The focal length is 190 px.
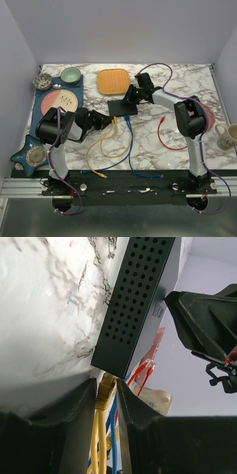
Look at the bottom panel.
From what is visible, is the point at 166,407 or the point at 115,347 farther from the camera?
the point at 166,407

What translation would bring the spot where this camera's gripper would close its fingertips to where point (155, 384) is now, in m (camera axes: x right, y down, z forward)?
(0.161, 0.096, 0.646)

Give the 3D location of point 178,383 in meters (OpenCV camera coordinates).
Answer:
(0.241, 0.111, 0.775)

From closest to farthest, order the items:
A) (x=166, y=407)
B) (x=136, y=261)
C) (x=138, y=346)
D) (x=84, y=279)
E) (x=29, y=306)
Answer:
(x=29, y=306)
(x=84, y=279)
(x=136, y=261)
(x=138, y=346)
(x=166, y=407)

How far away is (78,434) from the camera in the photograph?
0.298 ft

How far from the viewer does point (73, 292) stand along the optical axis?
0.256 ft

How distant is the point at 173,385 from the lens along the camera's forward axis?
77.9cm

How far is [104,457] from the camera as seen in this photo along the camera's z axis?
0.520 ft

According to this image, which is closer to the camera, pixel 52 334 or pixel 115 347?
pixel 52 334

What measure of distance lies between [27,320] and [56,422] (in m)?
0.04

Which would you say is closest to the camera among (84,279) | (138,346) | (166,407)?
(84,279)

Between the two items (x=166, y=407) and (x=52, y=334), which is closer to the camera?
(x=52, y=334)

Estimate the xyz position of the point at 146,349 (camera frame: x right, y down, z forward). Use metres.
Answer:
(0.027, -0.005, 0.186)

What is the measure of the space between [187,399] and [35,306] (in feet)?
2.60

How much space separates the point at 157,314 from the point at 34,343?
0.409 feet

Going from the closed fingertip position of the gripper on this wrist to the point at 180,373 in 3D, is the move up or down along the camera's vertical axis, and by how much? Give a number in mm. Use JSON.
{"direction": "down", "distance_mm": 53}

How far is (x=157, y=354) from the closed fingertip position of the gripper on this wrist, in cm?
66.4

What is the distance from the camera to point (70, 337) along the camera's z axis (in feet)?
0.30

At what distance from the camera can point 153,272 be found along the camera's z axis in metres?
0.12

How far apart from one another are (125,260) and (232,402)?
0.79 meters

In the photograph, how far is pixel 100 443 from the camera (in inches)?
6.14

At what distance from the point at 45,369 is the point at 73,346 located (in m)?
0.02

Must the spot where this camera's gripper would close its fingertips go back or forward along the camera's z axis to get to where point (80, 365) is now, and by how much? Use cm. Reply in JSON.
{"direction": "back", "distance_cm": 3.2}

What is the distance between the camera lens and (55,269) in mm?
63

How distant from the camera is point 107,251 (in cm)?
9.3

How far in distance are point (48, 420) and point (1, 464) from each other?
0.121 ft

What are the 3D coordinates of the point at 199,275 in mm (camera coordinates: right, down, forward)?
(313, -311, 757)
